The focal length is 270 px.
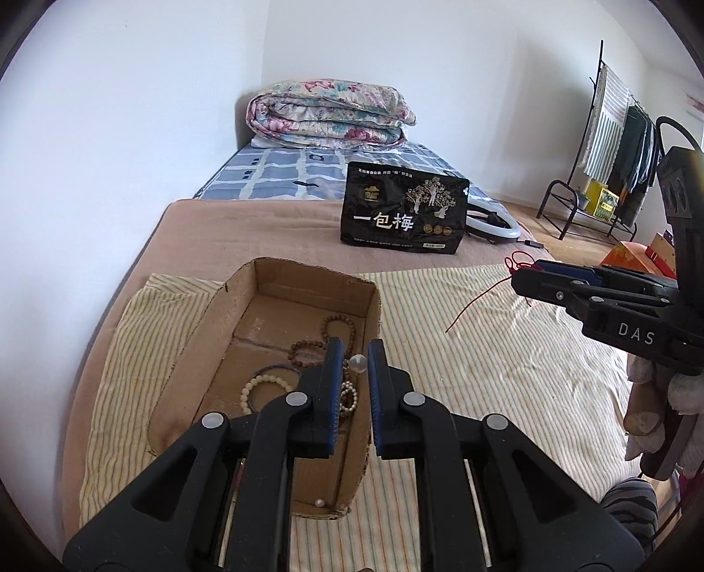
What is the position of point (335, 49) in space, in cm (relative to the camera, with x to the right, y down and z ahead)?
(-9.8, -129.7, 113.7)

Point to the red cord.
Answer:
[479,297]

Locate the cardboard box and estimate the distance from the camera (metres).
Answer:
(193, 347), 0.223 metres

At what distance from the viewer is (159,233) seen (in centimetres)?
43.6

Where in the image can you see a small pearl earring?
(357,363)

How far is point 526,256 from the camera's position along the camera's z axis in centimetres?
57.3

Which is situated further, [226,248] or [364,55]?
[364,55]

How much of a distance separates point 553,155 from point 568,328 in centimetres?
212.5

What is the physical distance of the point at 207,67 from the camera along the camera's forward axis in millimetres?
520

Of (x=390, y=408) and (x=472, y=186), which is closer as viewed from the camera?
(x=390, y=408)

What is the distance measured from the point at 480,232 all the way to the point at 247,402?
57.6 centimetres

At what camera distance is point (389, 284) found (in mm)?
421

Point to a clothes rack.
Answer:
[616,149]

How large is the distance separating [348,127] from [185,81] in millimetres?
762

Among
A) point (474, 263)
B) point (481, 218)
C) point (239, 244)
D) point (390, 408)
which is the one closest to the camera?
point (390, 408)

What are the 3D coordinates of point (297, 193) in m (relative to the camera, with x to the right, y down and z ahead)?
(-0.145, -0.218, 0.672)

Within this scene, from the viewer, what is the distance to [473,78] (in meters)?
1.291

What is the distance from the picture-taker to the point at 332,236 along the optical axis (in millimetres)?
516

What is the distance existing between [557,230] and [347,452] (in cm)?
224.7

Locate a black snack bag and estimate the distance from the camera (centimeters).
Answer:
(402, 215), 48.2 centimeters

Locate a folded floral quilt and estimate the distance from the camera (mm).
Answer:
(327, 114), 1008 mm

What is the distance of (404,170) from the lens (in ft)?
1.473

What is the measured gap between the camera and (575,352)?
1.131 ft
